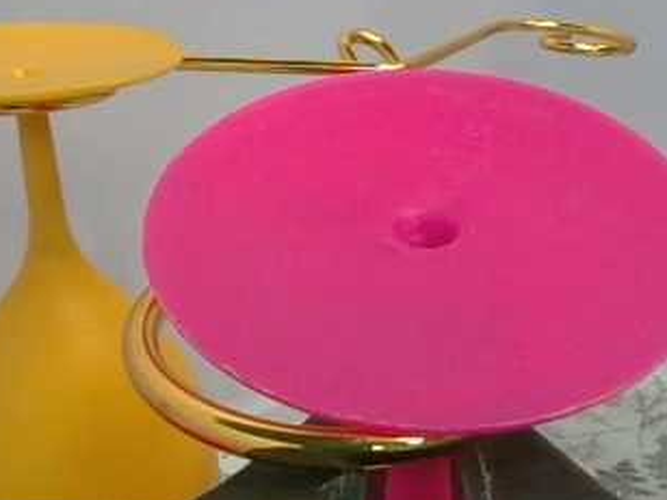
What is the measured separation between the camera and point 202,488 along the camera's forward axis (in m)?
0.252

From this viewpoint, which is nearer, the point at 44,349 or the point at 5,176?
the point at 44,349

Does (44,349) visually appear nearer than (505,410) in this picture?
No

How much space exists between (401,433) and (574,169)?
1.94 inches

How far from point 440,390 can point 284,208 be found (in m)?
0.036

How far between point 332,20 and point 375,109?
366 mm

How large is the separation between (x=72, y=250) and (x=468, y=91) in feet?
0.444

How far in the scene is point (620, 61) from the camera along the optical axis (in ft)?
2.093

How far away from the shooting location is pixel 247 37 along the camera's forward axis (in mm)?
456

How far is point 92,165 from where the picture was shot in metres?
0.438

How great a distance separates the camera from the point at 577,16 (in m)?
0.590

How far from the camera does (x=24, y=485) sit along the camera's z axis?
0.219m

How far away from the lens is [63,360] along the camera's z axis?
0.725 feet

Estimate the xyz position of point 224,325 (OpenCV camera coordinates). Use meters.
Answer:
(-0.012, 0.009, 0.097)

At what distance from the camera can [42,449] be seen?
218 mm

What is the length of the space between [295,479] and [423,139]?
56 mm

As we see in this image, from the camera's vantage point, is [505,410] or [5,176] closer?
[505,410]

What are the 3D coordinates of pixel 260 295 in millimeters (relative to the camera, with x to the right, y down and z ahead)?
(-8, 5, 100)

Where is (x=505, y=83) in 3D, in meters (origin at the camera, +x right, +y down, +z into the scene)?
(0.028, -0.027, 0.135)

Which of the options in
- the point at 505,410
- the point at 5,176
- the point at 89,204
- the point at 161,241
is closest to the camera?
the point at 505,410

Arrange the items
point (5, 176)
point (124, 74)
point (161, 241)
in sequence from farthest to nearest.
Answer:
point (5, 176) > point (124, 74) > point (161, 241)

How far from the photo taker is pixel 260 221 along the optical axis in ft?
0.363

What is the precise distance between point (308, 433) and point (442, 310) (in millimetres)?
21
